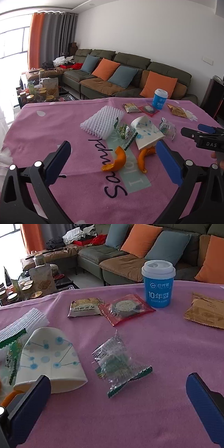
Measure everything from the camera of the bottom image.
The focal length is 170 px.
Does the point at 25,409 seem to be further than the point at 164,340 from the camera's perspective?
No

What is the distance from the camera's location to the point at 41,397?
0.306 feet

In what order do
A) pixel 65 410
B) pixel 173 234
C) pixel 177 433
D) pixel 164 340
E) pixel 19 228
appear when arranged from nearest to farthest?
pixel 177 433, pixel 65 410, pixel 164 340, pixel 173 234, pixel 19 228

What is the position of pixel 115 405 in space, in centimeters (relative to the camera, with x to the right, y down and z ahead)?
(0.4, 7.5, 17.0)

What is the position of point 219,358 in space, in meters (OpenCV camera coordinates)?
(0.144, 0.032, 0.191)

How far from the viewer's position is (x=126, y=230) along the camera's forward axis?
5.780 ft

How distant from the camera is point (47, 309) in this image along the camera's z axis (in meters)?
0.327

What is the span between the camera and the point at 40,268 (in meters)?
1.004

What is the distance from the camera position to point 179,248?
120.9 centimetres

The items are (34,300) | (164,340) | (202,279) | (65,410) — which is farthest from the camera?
(202,279)

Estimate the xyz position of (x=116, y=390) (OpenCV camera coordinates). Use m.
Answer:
(0.005, 0.061, 0.180)

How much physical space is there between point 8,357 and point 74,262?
238.3 cm

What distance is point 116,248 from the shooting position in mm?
1908

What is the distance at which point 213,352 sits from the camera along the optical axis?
7.89 inches

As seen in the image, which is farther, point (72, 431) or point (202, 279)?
point (202, 279)

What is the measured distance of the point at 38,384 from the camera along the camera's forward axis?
0.095 meters

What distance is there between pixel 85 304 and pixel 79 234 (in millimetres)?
2797

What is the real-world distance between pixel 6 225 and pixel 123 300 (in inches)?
197.71

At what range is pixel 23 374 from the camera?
6.77 inches

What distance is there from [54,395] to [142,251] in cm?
171.2

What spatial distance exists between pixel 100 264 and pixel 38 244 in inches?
92.42

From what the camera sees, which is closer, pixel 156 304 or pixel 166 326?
pixel 166 326

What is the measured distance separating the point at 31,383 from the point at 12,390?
0.208 ft
